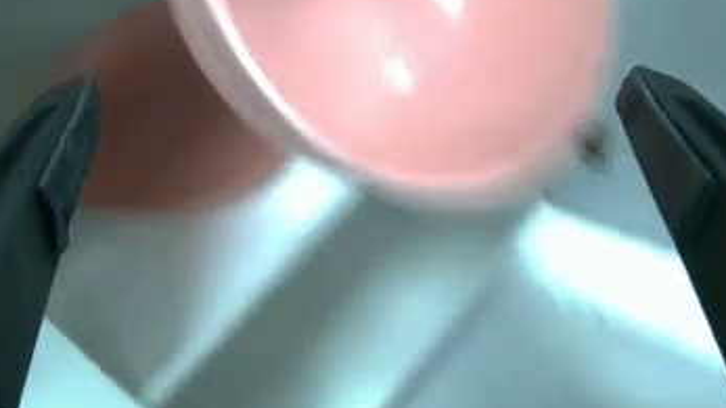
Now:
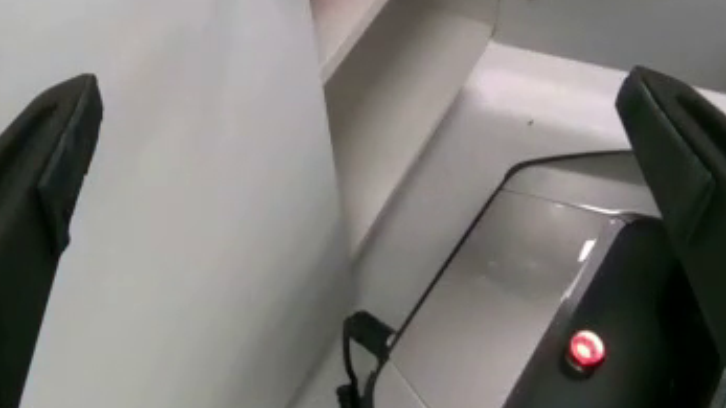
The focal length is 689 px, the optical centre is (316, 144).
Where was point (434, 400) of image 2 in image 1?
out of view
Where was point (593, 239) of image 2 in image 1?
out of view
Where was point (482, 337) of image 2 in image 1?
out of view
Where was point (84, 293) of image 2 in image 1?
out of view
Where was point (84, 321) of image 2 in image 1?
out of view
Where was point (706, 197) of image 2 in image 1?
on the gripper
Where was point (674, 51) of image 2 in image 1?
out of view
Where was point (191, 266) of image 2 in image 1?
out of view
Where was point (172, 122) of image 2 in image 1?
out of view
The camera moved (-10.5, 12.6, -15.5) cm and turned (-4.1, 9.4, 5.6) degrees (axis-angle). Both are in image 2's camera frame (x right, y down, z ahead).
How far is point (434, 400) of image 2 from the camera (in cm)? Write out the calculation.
Match in image 1: out of view, so can't triangulate
Depth by eye ≈ 48.2 cm
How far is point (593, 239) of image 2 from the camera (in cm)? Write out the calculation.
Match in image 1: out of view, so can't triangulate
Depth by eye ≈ 53.6 cm
